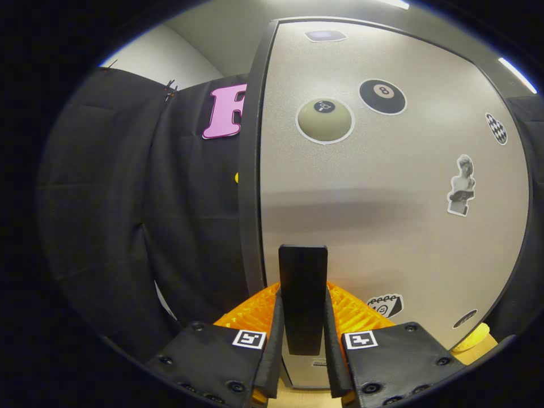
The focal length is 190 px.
Prompt: When you look at this photo, can you tell me which of the two, the point at (271, 111) or the point at (195, 114), is positioned farther away from the camera that took it? Tell me briefly.
Response: The point at (195, 114) is farther.

Prompt: Depth to the point at (194, 144), please. Tell me briefly.
Response: I'd say 48.7 cm.

Prompt: how far behind the point at (353, 219), depth-wise, is the point at (174, 98)? Tell me briefly.
Response: 34.3 cm behind.

Prompt: Give me the depth of the point at (309, 221). Tell me briefly.
Response: Maybe 12.2 cm.

Prompt: Report the depth value at the point at (371, 291). Tell me briefly.
Response: Roughly 11.2 cm.

